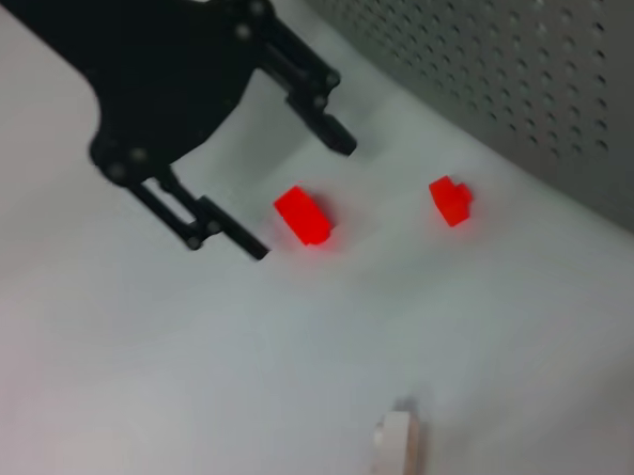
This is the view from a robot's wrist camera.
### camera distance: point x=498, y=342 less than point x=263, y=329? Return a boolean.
True

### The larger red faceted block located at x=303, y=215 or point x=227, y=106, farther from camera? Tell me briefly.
The larger red faceted block located at x=303, y=215.

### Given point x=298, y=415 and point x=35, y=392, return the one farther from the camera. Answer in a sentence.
It's point x=35, y=392.

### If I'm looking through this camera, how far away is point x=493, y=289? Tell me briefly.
Maybe 26.6 centimetres.

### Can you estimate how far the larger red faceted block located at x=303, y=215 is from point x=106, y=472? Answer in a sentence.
I'd say 14.6 centimetres.

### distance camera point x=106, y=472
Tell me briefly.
Approximately 29.5 centimetres.

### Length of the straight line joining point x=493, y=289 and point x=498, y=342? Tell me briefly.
Looks like 2.2 centimetres.

